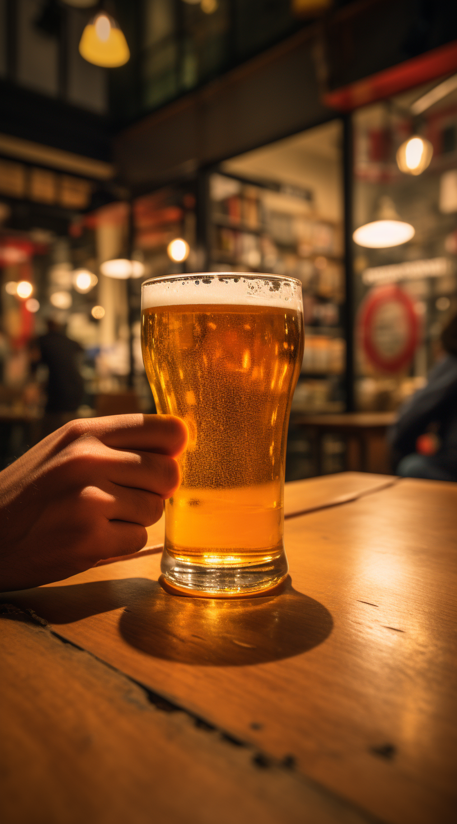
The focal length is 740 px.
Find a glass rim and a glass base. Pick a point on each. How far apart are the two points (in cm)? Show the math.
Glass rim: pixel (222, 277), depth: about 35.3 cm
Glass base: pixel (224, 576), depth: about 34.9 cm
Difference in the image plane: about 14.2 cm
Depth difference = 35.3 - 34.9 = 0.4 cm
Straight-line distance = sqrt(difference in the image plane^2 + depth difference^2) = sqrt(14.2^2 + 0.4^2) = 14.2 cm
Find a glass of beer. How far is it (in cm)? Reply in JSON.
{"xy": [225, 421], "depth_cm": 35.6}
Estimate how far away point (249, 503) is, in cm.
35.9
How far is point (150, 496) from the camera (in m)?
0.347
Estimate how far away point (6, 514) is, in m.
0.349
